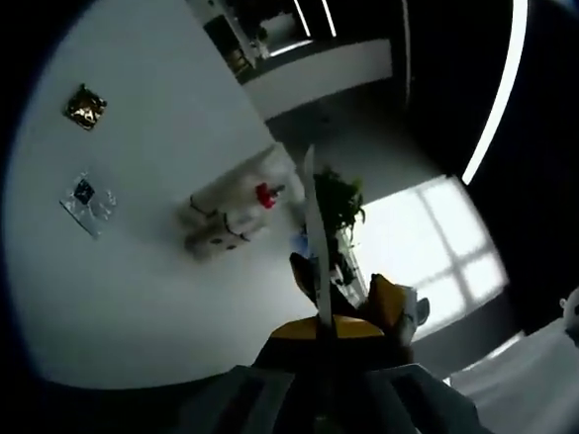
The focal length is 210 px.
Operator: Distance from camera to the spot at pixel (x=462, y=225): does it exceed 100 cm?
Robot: yep
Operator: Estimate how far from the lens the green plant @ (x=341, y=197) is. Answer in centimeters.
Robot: 102.9 cm
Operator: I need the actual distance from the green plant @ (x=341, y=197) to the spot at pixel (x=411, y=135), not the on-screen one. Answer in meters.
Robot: 2.470 m
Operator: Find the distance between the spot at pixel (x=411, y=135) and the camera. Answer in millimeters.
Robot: 2596 mm
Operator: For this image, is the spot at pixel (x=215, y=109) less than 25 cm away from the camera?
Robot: nope
